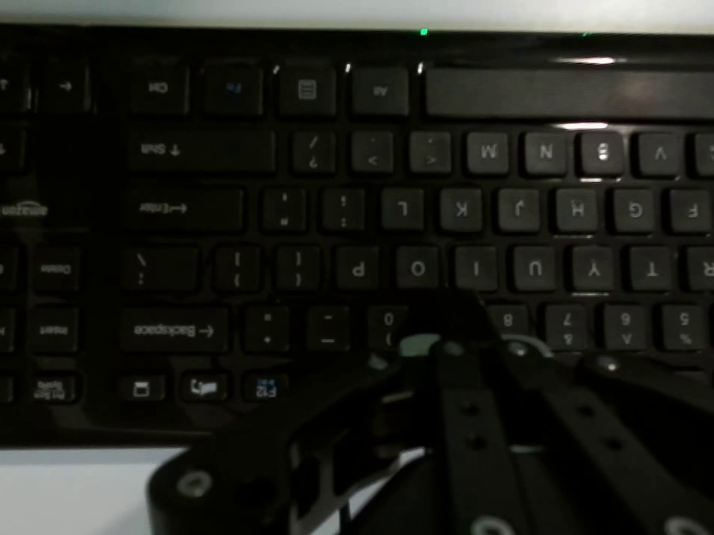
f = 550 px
The depth at the spot at <640, 322> is 6.9 inches.
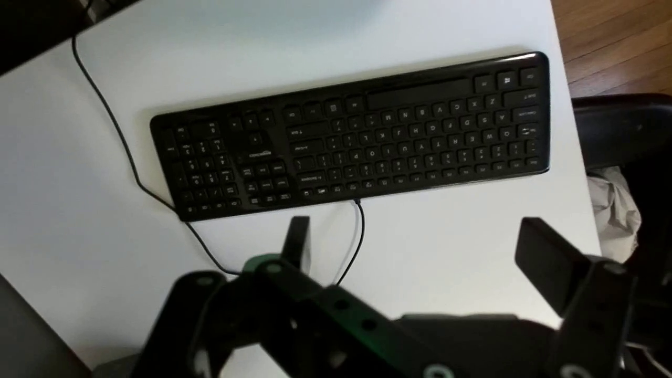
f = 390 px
The depth at the keyboard at <357, 136> is 17.4 inches.
